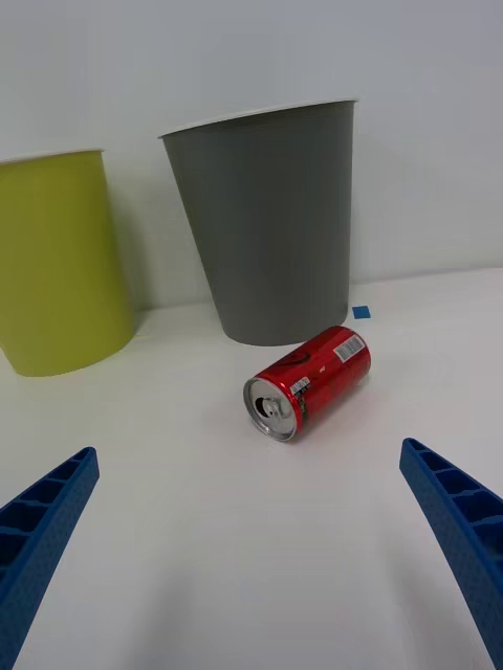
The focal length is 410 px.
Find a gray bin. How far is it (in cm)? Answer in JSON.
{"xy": [269, 220], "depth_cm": 37.9}
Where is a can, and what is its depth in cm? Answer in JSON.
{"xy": [280, 401], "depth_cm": 29.1}
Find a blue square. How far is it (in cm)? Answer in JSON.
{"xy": [358, 312], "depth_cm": 50.0}
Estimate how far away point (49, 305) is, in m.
0.430
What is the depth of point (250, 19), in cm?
45.1
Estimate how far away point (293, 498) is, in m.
0.258
